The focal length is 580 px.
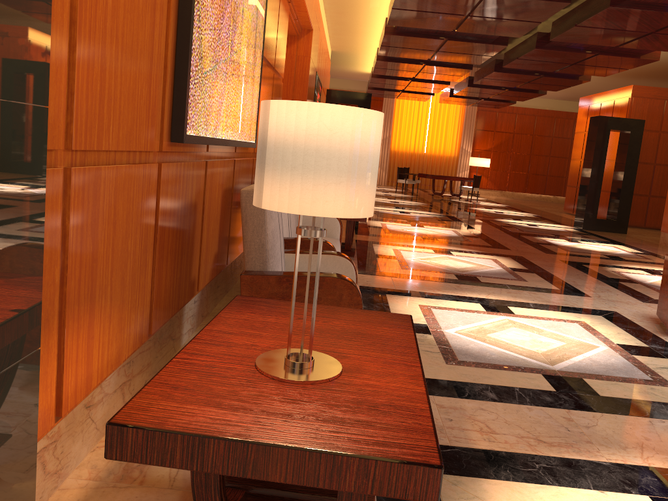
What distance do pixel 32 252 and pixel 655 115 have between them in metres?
15.8

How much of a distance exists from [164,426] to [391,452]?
0.49 meters

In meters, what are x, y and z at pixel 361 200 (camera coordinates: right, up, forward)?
(0.07, 0.07, 1.49)

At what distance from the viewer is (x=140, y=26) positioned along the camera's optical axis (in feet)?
6.71

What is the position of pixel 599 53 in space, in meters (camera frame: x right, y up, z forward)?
(4.63, 3.03, 10.06)

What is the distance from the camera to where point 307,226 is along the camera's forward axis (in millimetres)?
1650

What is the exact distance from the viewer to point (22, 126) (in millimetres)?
1277

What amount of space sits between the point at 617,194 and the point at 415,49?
563 cm

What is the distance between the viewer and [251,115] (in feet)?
13.7

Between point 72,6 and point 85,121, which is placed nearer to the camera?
point 72,6

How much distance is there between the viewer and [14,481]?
139 cm

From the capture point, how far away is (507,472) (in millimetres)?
2227

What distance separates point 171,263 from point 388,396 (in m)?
1.54

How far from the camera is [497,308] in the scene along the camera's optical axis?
481 cm

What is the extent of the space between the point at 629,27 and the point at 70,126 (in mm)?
8449

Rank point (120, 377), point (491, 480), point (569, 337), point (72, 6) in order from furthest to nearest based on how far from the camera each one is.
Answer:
point (569, 337) > point (120, 377) > point (491, 480) > point (72, 6)

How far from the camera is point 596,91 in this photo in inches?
805

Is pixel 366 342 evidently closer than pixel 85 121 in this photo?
No

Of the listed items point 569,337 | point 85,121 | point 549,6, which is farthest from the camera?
point 549,6

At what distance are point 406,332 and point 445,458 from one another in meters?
0.60

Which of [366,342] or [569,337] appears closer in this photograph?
[366,342]

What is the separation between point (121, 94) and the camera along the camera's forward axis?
193cm

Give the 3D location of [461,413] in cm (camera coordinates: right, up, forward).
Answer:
(60, -88, 271)
